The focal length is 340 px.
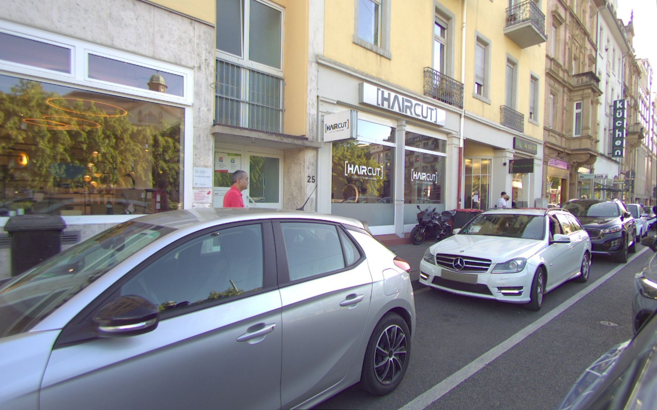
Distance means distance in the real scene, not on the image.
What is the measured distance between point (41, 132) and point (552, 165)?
78.6 feet

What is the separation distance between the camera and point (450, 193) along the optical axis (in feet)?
39.8

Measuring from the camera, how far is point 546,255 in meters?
4.96

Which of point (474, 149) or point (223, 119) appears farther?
point (474, 149)

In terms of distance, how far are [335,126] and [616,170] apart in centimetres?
3541

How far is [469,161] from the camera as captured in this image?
19106mm

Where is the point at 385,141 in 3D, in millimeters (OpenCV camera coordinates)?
(1783, -1668, 9826)

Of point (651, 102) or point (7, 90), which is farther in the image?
point (651, 102)

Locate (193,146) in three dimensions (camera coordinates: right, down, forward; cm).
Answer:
(-231, -93, 601)

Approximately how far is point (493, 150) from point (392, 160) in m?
7.66

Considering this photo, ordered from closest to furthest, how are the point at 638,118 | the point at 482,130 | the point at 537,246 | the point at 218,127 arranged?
the point at 537,246 → the point at 218,127 → the point at 482,130 → the point at 638,118

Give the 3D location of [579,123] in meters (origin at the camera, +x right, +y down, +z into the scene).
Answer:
(16.85, -4.90, 22.38)

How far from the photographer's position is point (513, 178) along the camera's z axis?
1554 cm

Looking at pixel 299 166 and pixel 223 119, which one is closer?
pixel 223 119

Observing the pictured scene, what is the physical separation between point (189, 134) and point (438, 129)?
8.53m

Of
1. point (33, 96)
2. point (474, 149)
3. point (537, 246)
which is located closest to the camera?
point (537, 246)

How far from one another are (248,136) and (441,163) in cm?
781

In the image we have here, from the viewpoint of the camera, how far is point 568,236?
5.46 m

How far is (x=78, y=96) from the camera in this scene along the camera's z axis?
18.7 feet

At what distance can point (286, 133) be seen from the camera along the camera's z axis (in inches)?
324

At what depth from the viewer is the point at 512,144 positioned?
50.4 ft

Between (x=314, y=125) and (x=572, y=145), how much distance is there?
67.6ft

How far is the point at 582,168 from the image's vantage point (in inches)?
902
